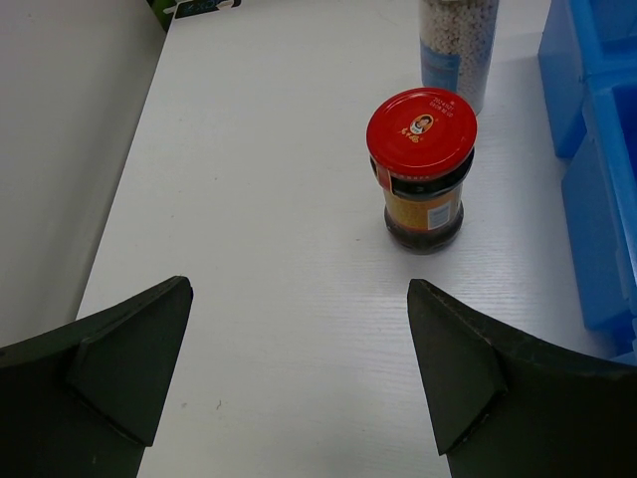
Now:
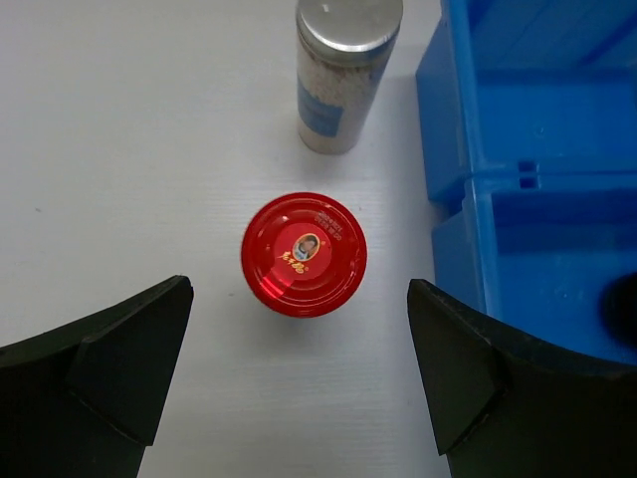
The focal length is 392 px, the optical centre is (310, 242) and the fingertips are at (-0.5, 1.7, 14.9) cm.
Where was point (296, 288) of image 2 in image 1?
[412, 156]
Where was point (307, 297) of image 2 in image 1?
[421, 163]
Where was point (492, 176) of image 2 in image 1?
[613, 74]
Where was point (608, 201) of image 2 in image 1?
out of view
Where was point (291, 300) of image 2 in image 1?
[408, 167]
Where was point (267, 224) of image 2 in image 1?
[390, 110]
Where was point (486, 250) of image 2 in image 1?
[613, 151]
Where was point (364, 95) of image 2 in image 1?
[479, 39]
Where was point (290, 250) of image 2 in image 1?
[407, 127]
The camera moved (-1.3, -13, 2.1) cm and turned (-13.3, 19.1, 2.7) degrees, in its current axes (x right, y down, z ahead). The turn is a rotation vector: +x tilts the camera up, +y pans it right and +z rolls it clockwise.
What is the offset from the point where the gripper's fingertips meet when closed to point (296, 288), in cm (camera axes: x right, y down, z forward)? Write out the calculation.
In image 1: (412, 156)
Lens distortion: small
Corrected for the turn = (412, 156) rotated by (13.3, -19.1, -2.7) degrees = (275, 55)
Shift in y = 55 - 288 = -233 px
Pixels from centre = 55 - 242 = -187 px
Depth = (focal length * move down - pixels from centre * move ahead) / shift = (392 * (-13) - (-187) * 2.1) / (-233) = (-5096 - (-392.7)) / (-233) = -4703.3 / (-233) = 20.2 cm
Right of the camera = (x - centre x) * depth / focal length = (296 - 310) * 20.2 / 392 = -0.7 cm
Down from the camera = (y - centre y) * depth / focal length = (288 - 242) * 20.2 / 392 = 2.4 cm
From the fingertips = (right, down, depth) - fingertips = (-0.7, 2.4, 20.2) - (-0.5, 1.7, 14.9) = (-0.2, 0.7, 5.3) cm
Between the fingers? no
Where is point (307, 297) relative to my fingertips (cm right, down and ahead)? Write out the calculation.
In image 1: (421, 163)
Lens distortion: small
Corrected for the turn = (421, 163) rotated by (13.3, -19.1, -2.7) degrees = (284, 64)
Shift in y = 64 - 297 = -233 px
Pixels from centre = 64 - 242 = -178 px
Depth = (focal length * move down - pixels from centre * move ahead) / shift = (392 * (-13) - (-178) * 2.1) / (-233) = (-5096 - (-373.8)) / (-233) = -4722.2 / (-233) = 20.3 cm
Right of the camera = (x - centre x) * depth / focal length = (307 - 310) * 20.3 / 392 = -0.2 cm
Down from the camera = (y - centre y) * depth / focal length = (297 - 242) * 20.3 / 392 = 2.8 cm
From the fingertips = (right, down, depth) - fingertips = (-0.2, 2.8, 20.3) - (-0.5, 1.7, 14.9) = (0.3, 1.1, 5.4) cm
Between the fingers? no
